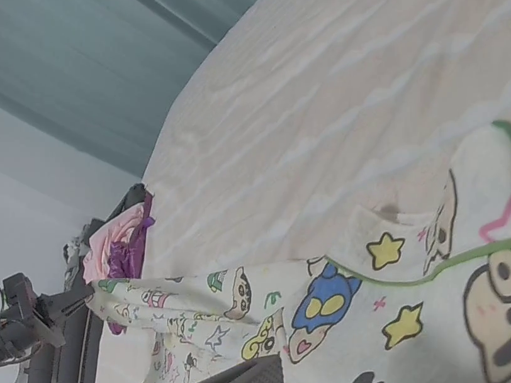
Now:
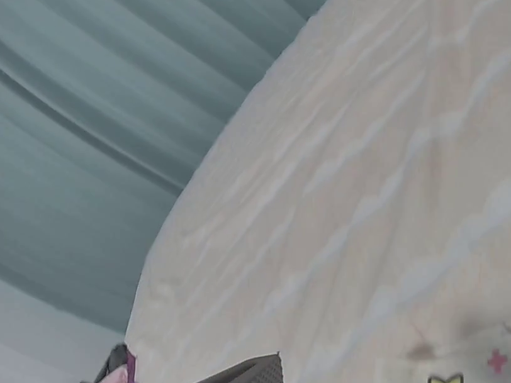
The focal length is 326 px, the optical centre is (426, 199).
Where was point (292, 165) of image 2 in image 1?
[325, 45]
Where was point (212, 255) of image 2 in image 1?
[239, 112]
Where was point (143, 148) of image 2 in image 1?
[181, 2]
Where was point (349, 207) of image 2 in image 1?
[363, 93]
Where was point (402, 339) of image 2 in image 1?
[376, 199]
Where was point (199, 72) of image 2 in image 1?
out of view
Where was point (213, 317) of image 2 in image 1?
[233, 166]
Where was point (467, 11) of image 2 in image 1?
out of view
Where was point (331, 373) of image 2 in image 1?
[321, 217]
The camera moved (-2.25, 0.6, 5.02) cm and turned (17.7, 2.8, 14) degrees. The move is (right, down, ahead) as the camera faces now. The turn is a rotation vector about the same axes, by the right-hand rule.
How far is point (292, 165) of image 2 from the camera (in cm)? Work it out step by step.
In image 1: (325, 45)
Lens distortion: too large to triangulate
Estimated depth ≈ 35.0 cm
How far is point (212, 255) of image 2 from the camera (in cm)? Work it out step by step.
In image 1: (239, 112)
Lens distortion: too large to triangulate
Estimated depth ≈ 42.4 cm
